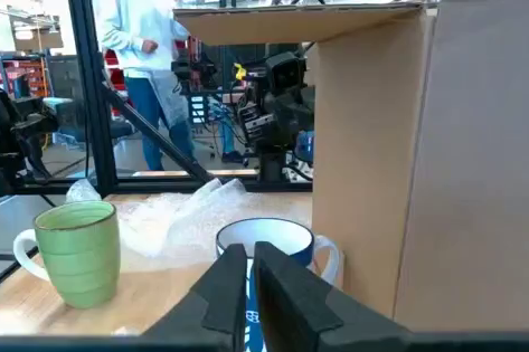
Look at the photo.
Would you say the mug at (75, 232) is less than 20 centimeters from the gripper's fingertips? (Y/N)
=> N
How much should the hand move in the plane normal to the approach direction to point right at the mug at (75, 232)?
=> 15.8 centimeters left, 10.4 centimeters down
